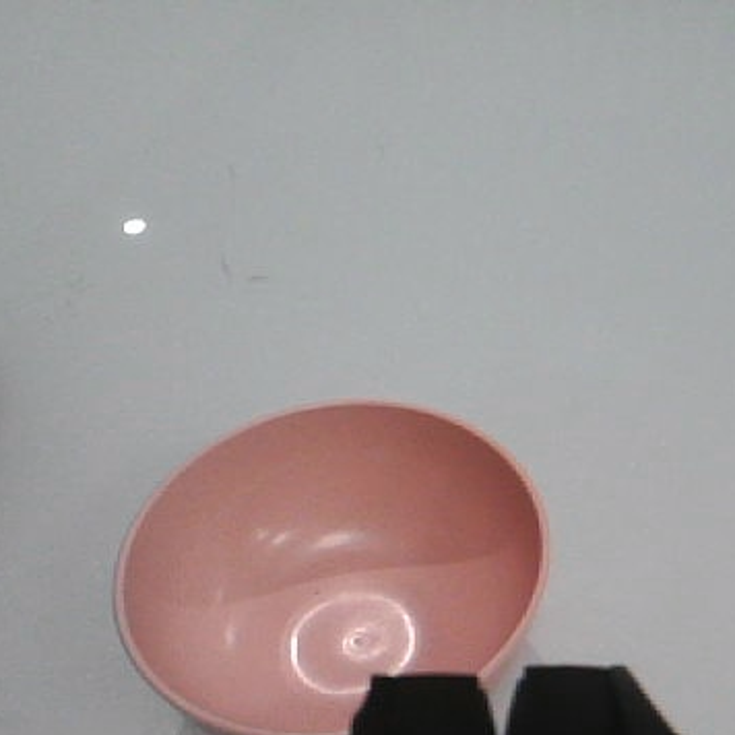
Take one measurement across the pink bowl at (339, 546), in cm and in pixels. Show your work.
Physical size ≈ 13.0 cm
Edges: (129, 650), (530, 486)
Apparent size = √((530 − 129)² + (650 − 486)²) = 433 px
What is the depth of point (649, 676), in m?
0.352
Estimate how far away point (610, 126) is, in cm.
61.3
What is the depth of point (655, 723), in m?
0.099
